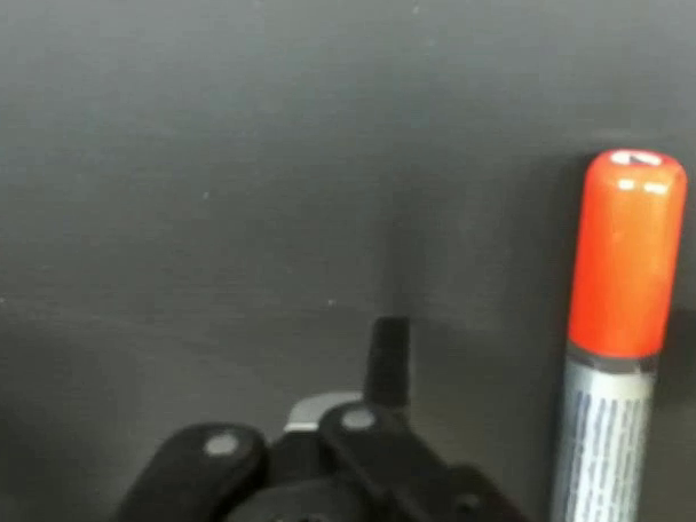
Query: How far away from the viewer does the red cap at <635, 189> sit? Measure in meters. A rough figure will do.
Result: 0.15m
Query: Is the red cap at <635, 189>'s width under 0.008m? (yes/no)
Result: no
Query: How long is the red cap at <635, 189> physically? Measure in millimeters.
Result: 39mm
